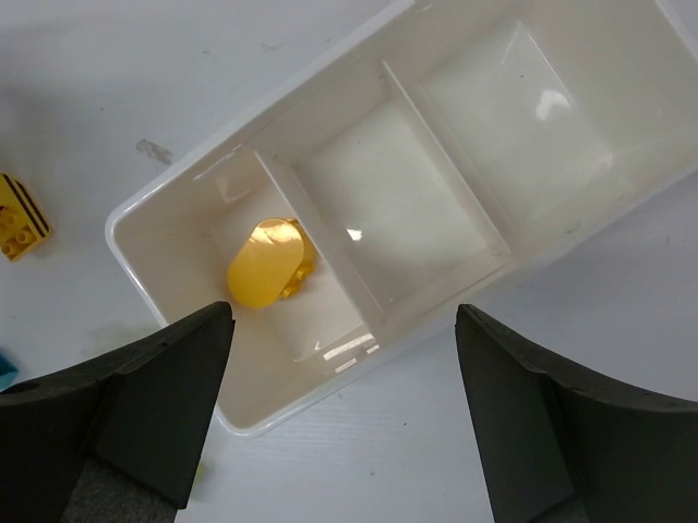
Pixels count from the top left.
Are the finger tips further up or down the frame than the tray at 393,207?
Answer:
down
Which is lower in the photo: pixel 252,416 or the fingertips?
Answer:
pixel 252,416
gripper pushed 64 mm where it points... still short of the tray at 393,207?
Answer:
yes
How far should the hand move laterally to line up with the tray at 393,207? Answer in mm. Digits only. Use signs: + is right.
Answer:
+28
